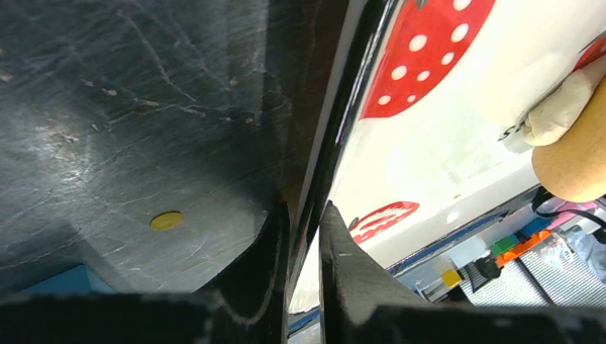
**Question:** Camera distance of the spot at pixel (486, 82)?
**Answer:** 141 millimeters.

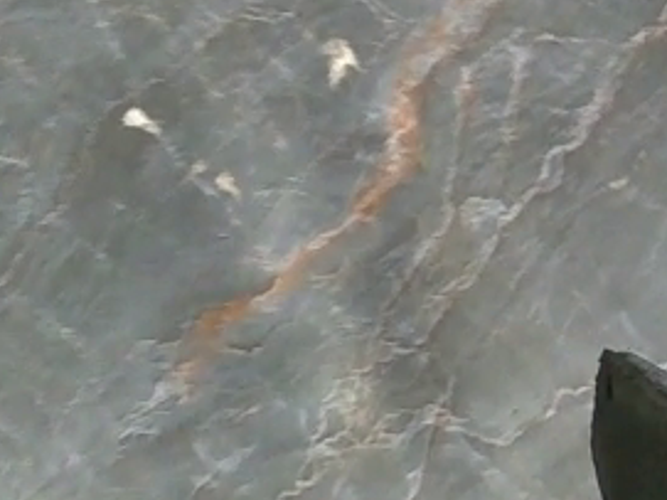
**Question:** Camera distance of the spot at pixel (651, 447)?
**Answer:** 127 millimeters.

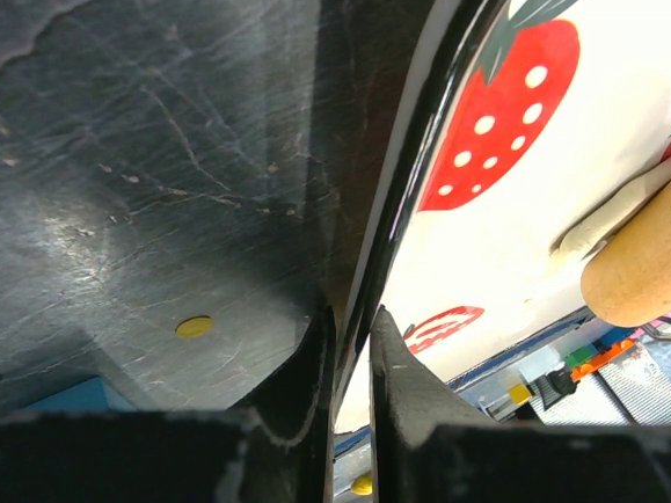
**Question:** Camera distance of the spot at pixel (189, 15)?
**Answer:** 57 millimeters.

